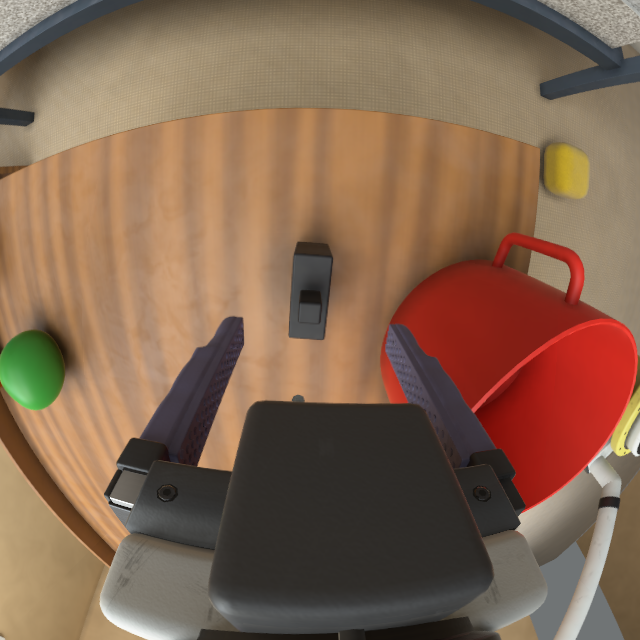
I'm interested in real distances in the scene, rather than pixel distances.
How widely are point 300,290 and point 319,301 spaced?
0.029 metres

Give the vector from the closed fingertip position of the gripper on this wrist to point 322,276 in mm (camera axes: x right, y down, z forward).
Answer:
(4, -40, 57)

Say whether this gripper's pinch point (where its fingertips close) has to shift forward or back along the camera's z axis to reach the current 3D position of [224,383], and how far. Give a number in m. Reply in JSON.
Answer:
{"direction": "back", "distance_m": 0.045}

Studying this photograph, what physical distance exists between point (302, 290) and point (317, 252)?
0.032 meters

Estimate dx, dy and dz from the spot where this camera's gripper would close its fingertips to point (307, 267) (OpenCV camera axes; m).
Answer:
(-0.007, -0.047, 0.054)

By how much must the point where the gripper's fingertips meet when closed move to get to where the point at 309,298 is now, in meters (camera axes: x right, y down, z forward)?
(-0.005, -0.023, 0.042)

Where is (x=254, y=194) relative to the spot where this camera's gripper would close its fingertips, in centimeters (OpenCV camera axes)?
(-5.8, -12.4, 9.0)

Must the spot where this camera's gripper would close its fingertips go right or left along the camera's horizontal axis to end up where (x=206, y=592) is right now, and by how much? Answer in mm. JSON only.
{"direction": "left", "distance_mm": 16}

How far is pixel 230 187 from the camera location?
255mm

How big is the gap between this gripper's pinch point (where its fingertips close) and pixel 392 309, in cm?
16.1

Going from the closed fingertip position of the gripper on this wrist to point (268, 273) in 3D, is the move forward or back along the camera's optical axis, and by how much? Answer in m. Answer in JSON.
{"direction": "forward", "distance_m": 0.121}

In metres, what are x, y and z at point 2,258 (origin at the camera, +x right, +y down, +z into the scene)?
(-0.457, -0.089, 0.256)

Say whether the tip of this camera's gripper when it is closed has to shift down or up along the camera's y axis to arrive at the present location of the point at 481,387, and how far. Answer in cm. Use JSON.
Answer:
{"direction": "down", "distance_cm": 3.0}

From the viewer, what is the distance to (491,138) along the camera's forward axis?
23.7cm

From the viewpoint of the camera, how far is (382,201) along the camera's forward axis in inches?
10.44

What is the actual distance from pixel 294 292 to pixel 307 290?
0.035ft

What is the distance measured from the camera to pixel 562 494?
6.322 ft

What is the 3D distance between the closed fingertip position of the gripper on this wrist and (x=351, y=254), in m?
0.140

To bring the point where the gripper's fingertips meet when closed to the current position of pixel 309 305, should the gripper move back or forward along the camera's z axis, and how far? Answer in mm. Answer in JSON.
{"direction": "forward", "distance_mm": 34}

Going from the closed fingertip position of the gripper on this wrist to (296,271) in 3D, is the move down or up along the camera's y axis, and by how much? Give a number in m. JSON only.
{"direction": "up", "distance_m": 0.044}
